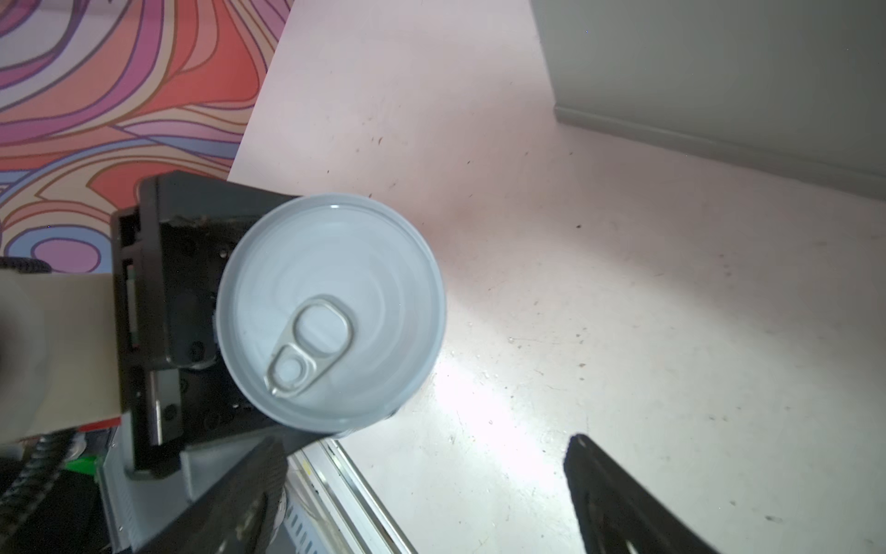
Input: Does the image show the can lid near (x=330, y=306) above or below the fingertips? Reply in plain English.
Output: The can lid near (x=330, y=306) appears above the fingertips in the image.
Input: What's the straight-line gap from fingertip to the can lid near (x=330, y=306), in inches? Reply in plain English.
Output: Measured at the fingertips, my distance to the can lid near (x=330, y=306) is 2.1 inches.
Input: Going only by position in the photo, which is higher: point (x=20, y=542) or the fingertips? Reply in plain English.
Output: In the photo, the fingertips appear higher than point (x=20, y=542).
